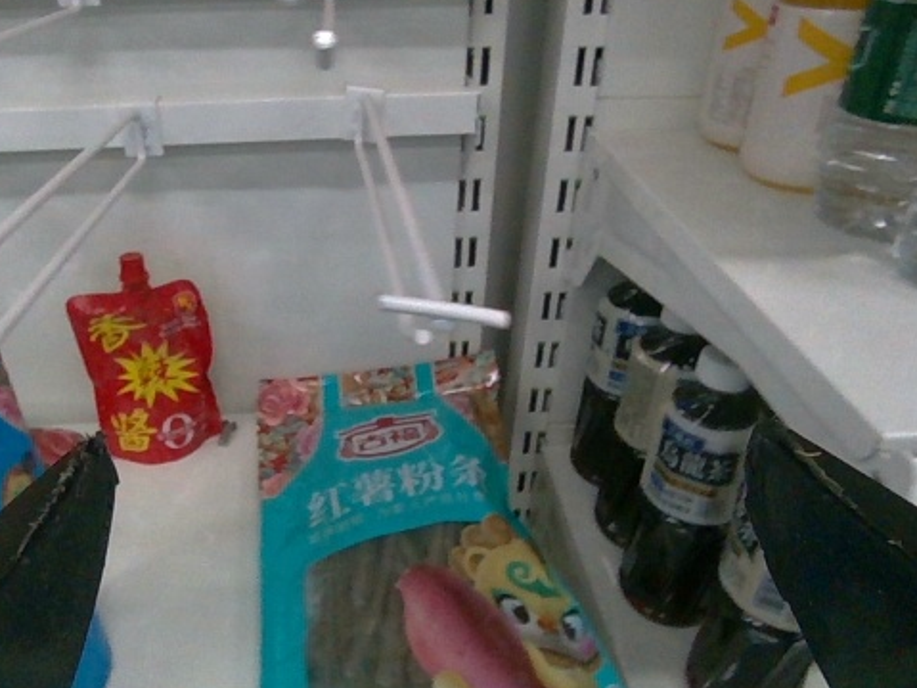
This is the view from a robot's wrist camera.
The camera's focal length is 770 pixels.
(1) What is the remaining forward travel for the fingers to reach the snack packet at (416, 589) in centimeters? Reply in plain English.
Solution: Around 21.9 centimeters forward.
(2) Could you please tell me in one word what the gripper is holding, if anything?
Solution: Nothing
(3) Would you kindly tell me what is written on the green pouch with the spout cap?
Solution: The pouch with the spout cap is red, not green, and it has yellow Chinese characters on it.
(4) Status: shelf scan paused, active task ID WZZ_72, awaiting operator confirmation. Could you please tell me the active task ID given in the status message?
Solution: WZZ_72
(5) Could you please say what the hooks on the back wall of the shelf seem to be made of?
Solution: They seem to be made of white-coated metal.
